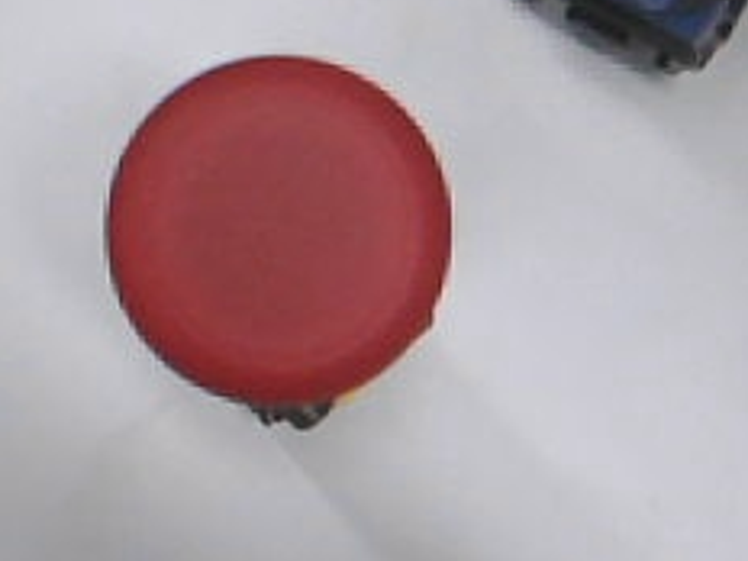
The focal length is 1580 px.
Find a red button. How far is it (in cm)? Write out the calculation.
Pixel: (275, 198)
Opposite edges: (278, 59), (278, 404)
Apparent size = 404 − 59 = 345 px
Physical size ≈ 3.7 cm
Distance from the camera = focal length × physical size / apparent size = 1580 × 3.7 / 345 = 16.9 cm
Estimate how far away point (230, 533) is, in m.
0.247
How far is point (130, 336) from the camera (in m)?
0.245
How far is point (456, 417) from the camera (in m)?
0.247
